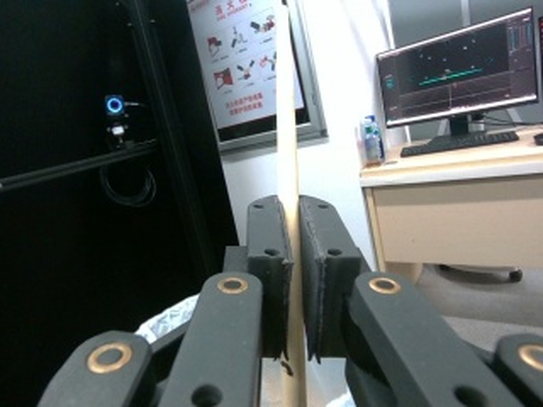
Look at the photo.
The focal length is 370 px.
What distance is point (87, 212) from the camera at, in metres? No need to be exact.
1.46 metres.

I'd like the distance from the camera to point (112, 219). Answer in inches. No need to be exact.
61 inches.

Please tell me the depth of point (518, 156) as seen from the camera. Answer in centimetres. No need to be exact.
124 centimetres.

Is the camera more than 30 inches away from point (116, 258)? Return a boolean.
True

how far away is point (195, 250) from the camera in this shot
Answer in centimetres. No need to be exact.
179 centimetres.

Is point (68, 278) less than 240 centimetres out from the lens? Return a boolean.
True

